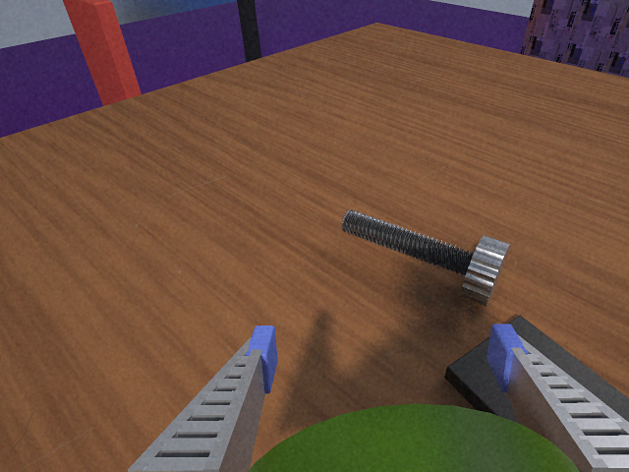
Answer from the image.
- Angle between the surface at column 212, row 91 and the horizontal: 0°
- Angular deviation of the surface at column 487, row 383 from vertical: 90°
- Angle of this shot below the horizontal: 40°
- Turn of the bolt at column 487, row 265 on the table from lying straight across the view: 34°
